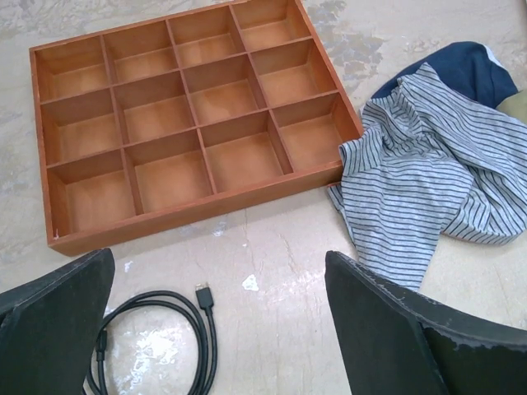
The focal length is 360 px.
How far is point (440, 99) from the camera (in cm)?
42.4
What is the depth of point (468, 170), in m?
0.39
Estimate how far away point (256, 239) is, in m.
0.39
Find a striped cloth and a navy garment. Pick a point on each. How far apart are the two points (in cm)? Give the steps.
Striped cloth: pixel (442, 160), depth ≈ 38.4 cm
Navy garment: pixel (469, 73), depth ≈ 44.2 cm
Difference across the image ≈ 13.5 cm
Depth difference = 44.2 − 38.4 = 5.8 cm
Straight-line distance = √(difference across the image² + depth difference²) = √(13.5² + 5.8²) = 14.7 cm
